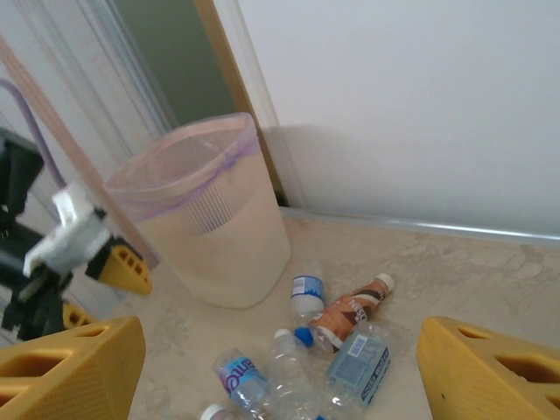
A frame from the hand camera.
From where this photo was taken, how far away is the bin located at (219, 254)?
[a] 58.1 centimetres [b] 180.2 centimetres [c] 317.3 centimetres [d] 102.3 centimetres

[a] 58.1 centimetres

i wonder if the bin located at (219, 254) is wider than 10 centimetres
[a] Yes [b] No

[a] Yes

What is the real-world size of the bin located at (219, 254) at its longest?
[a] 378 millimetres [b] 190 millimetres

[a] 378 millimetres

